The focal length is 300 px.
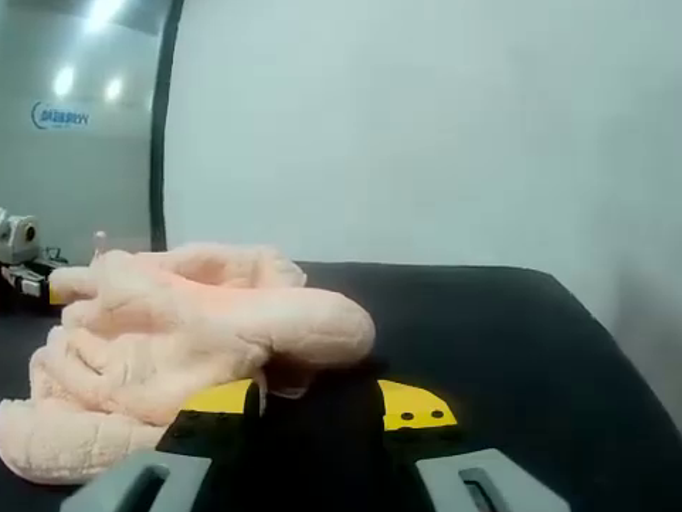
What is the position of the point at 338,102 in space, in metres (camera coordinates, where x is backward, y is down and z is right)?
(-0.647, -0.363, -0.002)

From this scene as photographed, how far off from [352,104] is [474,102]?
27.9cm

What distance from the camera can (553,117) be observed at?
0.426 meters

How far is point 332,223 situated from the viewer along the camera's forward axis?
0.711m

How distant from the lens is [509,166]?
497 mm

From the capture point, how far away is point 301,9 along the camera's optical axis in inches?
25.19

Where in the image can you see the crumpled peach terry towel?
(173, 346)

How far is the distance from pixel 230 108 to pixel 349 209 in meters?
0.529

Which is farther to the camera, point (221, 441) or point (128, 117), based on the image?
point (128, 117)

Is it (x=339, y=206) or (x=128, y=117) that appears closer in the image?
(x=339, y=206)

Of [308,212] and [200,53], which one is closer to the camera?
[308,212]

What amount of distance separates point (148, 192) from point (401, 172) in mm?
1038

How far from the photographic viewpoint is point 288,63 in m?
0.692

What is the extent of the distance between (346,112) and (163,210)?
867mm

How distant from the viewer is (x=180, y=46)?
0.923 meters

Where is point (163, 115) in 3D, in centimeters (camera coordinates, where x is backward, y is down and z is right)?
(-100.6, -59.5, -74.3)

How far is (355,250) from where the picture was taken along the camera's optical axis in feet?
2.275

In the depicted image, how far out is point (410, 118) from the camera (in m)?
0.575
